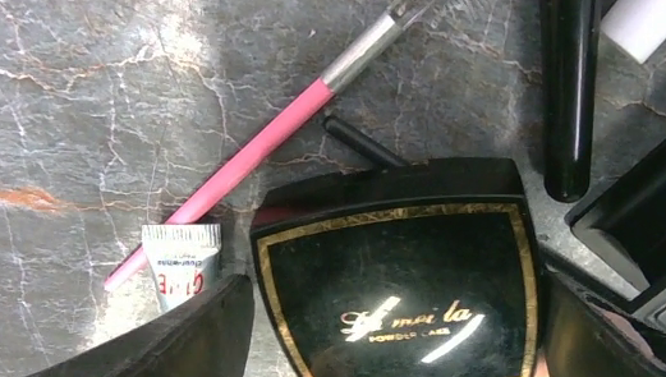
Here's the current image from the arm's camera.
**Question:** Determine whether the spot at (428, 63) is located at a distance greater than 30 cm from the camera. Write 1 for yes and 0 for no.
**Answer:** 0

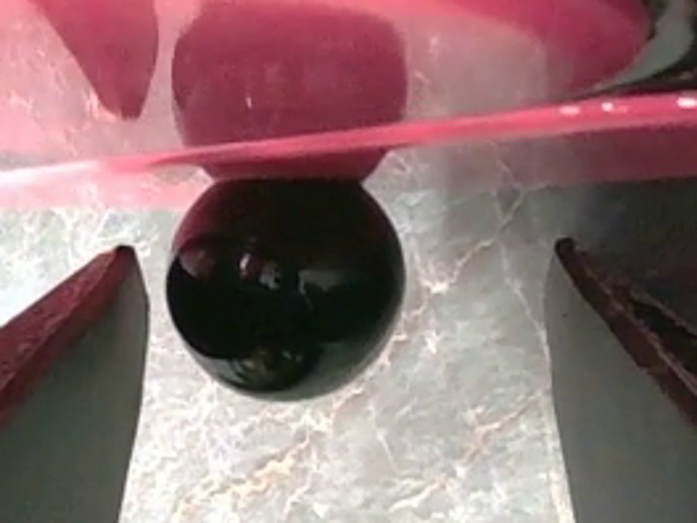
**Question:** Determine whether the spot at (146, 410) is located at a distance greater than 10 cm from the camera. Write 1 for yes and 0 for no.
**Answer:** 1

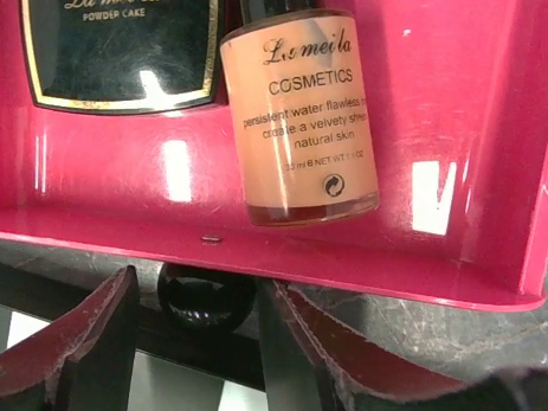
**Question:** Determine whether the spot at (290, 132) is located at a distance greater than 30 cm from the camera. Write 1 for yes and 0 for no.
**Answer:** 0

